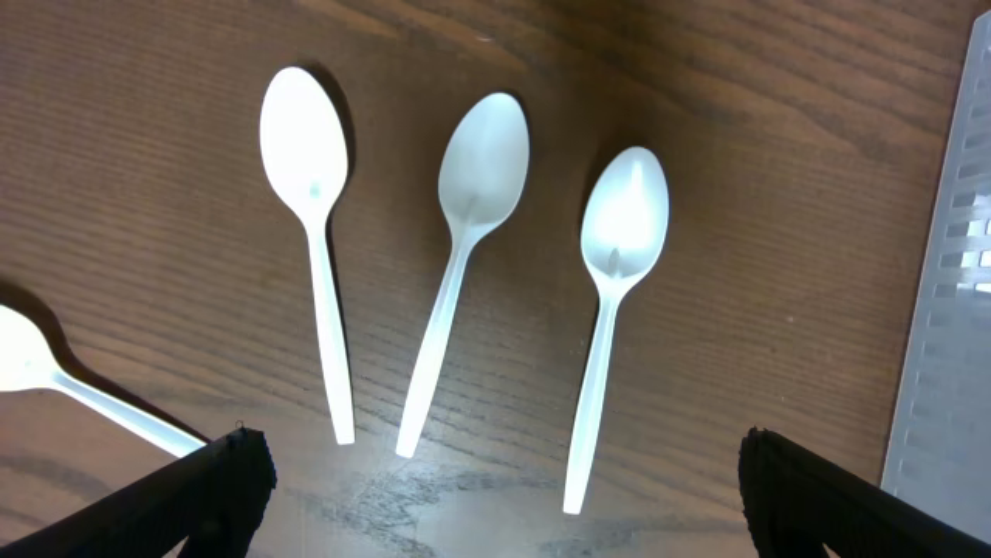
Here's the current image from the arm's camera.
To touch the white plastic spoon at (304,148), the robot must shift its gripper 0.086 meters left, 0.027 meters up and 0.154 meters forward.
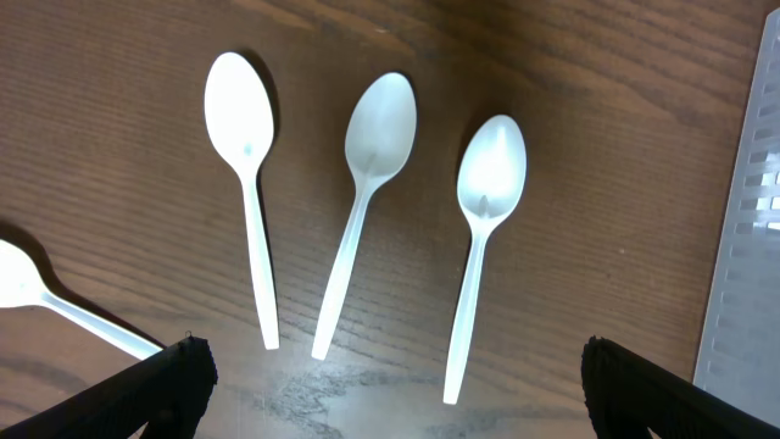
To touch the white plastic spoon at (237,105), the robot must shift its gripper 0.087 meters left, 0.033 meters up and 0.157 meters forward.
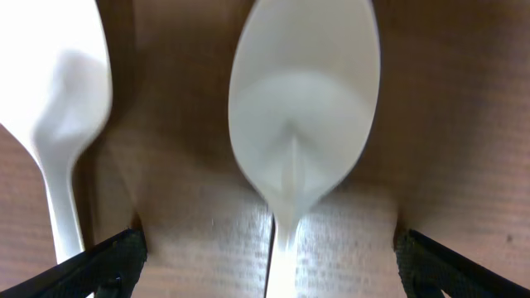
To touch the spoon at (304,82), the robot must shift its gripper 0.011 meters right, 0.057 meters up and 0.001 meters forward.
